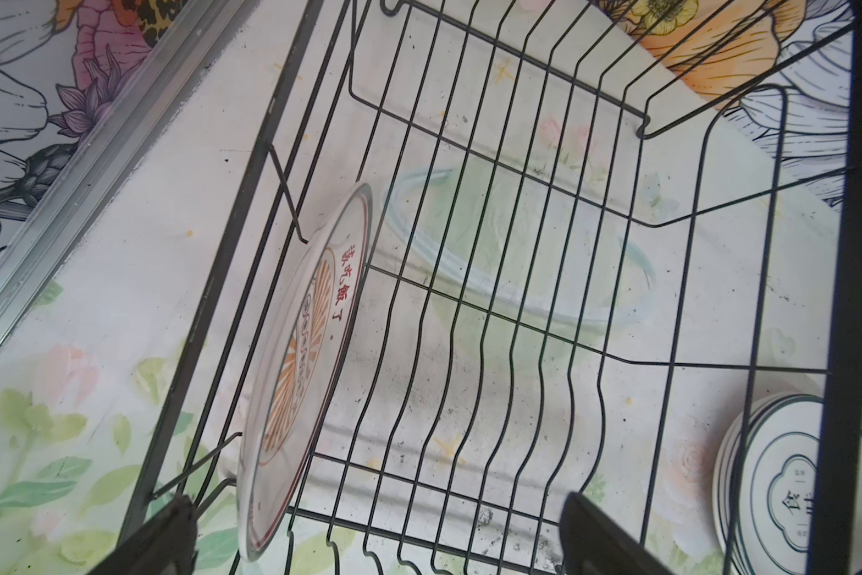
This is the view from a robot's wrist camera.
From the viewpoint of this photo, the plate at 776,489 is 334 mm away.
In the photo, the dish rack at 450,517 is found to the right of the gripper.
Depth-wise, along the approach, the dish rack at 450,517 lies in front of the fingers by 132 mm.
